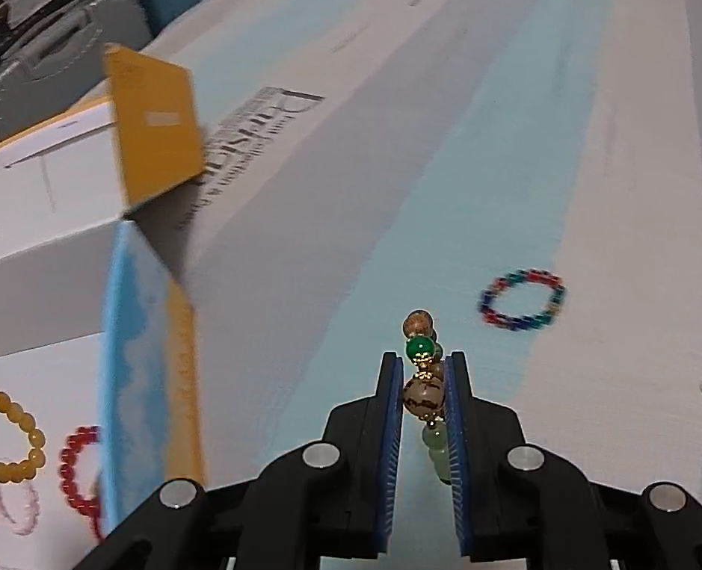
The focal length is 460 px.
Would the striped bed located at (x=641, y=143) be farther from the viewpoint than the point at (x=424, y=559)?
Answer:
Yes.
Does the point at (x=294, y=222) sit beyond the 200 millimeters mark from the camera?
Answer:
Yes.
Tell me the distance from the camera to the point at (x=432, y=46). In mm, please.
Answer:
Looking through the camera, the point at (x=432, y=46) is about 604 millimeters away.
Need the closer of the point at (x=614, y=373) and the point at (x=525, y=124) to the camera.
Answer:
Of the point at (x=614, y=373) and the point at (x=525, y=124), the shallower in depth is the point at (x=614, y=373).
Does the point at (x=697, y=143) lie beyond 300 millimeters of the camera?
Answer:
Yes.
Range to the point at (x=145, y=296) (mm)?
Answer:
The point at (x=145, y=296) lies at roughly 299 millimeters from the camera.
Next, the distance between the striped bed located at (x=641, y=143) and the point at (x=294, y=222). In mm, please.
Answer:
The real-world distance between the striped bed located at (x=641, y=143) and the point at (x=294, y=222) is approximately 394 millimeters.
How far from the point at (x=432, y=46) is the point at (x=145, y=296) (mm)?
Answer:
The distance from the point at (x=145, y=296) to the point at (x=432, y=46) is 535 millimeters.
